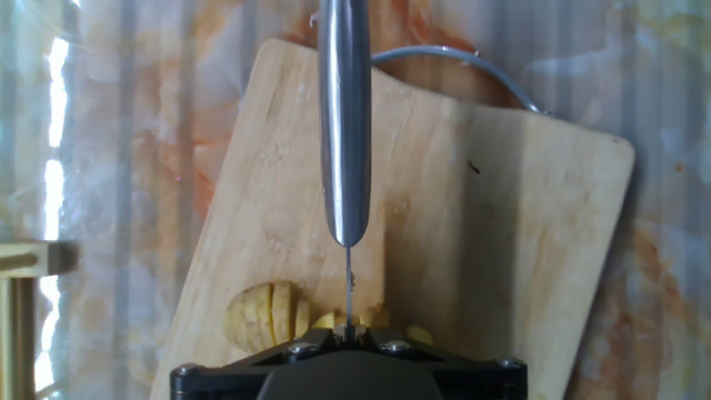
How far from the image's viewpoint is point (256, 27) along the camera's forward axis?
0.324 meters

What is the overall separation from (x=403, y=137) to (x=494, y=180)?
6.0 centimetres

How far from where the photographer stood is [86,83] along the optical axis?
1.078 feet

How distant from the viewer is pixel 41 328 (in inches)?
12.92

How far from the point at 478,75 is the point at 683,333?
0.205 metres

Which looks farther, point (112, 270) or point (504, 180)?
point (112, 270)

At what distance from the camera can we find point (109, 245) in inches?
12.87

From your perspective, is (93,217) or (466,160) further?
(93,217)

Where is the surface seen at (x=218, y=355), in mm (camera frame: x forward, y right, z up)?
(306, -85, -97)

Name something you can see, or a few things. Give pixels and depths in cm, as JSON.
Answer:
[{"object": "potatoes", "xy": [267, 313], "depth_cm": 28.5}]

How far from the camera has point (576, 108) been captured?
0.315 metres

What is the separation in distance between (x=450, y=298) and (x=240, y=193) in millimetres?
141

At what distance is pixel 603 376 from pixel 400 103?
0.210 m

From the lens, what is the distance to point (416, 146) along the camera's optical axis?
0.301m

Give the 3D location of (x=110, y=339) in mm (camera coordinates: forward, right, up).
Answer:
(326, -161, -93)

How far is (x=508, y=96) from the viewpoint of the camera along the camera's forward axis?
0.315 m

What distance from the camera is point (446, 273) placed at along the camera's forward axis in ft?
0.983
